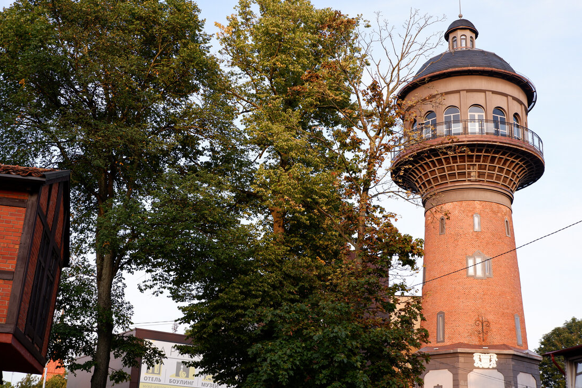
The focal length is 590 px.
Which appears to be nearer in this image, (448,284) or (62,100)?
(62,100)

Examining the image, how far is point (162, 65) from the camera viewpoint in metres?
27.2

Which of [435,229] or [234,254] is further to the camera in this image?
[435,229]

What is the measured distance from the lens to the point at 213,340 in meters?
22.7

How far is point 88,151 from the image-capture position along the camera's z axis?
2494 cm

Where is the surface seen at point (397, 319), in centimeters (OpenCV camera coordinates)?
(378, 445, 2089)

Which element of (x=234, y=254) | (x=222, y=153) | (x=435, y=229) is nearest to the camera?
(x=234, y=254)

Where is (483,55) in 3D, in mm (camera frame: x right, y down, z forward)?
(11793, -8536, 36162)

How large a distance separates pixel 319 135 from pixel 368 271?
843cm

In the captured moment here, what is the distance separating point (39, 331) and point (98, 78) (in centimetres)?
1157

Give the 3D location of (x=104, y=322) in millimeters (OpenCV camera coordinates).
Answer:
(-7708, 5324, 24257)

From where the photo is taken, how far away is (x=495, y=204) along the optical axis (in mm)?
33662

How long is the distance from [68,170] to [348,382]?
33.8 feet

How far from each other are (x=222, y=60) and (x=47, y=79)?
27.8 ft

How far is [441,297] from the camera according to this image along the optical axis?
32.6 metres

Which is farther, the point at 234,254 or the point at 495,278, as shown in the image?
the point at 495,278

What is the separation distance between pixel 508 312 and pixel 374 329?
16.1 metres

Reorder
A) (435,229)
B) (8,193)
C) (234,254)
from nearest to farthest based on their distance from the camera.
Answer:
(8,193) → (234,254) → (435,229)

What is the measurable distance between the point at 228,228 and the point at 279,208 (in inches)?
92.1

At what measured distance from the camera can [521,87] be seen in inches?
1419

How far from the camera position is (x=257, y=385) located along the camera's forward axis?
18059 mm

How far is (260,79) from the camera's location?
29.1m

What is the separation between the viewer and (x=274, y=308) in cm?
2344
